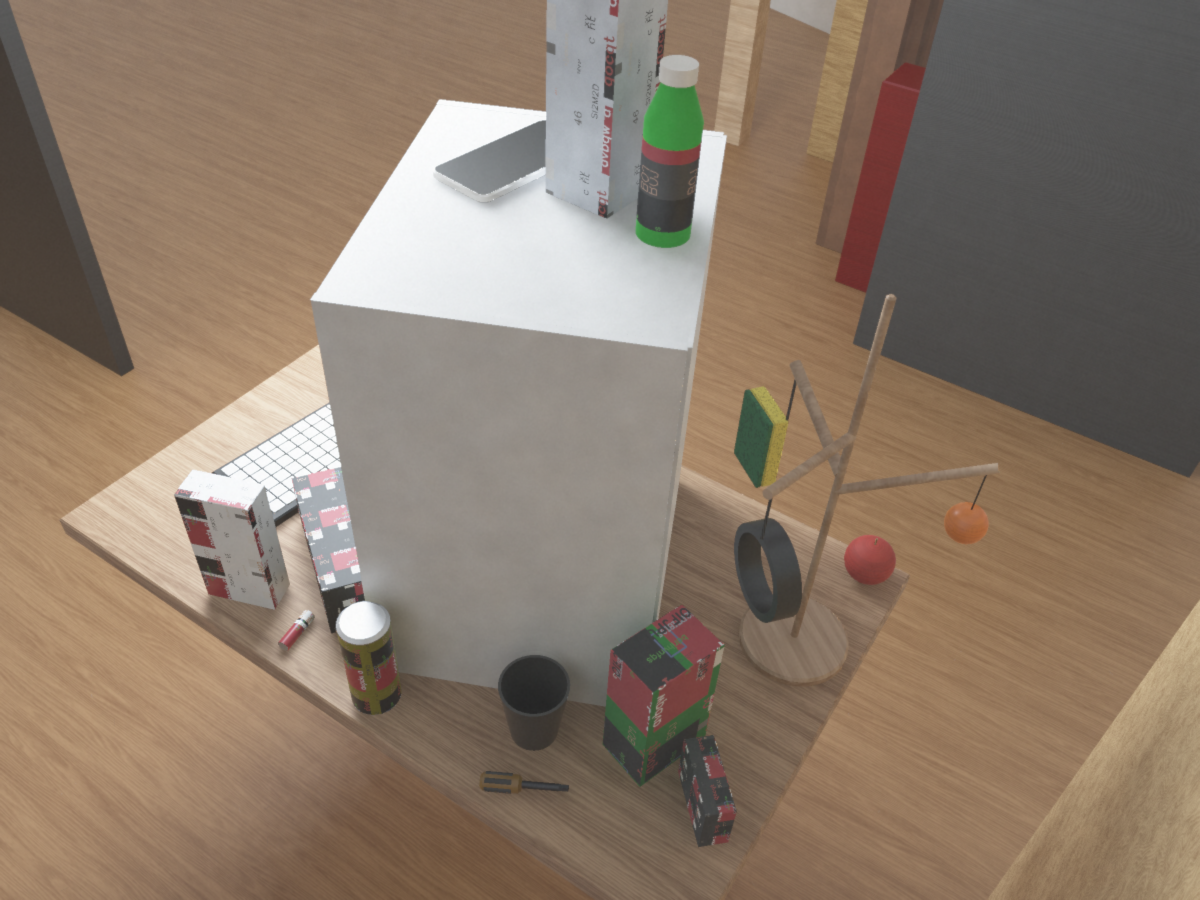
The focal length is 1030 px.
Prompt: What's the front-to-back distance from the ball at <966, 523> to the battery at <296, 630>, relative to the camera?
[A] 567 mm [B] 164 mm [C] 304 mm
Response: B

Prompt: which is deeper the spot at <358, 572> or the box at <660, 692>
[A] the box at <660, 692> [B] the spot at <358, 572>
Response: B

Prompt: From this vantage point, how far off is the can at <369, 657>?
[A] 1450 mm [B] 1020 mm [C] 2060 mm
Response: B

